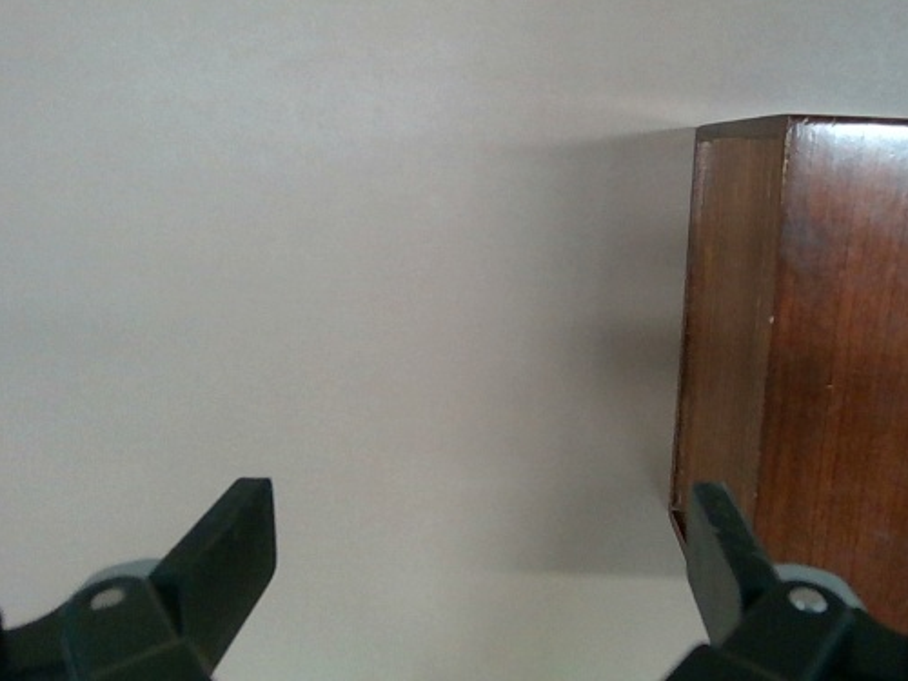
How far ahead of the fingertips is the block at pixel (892,344), measured along the gripper's pointing direction? Reply in plain English. Answer: 233 millimetres more.
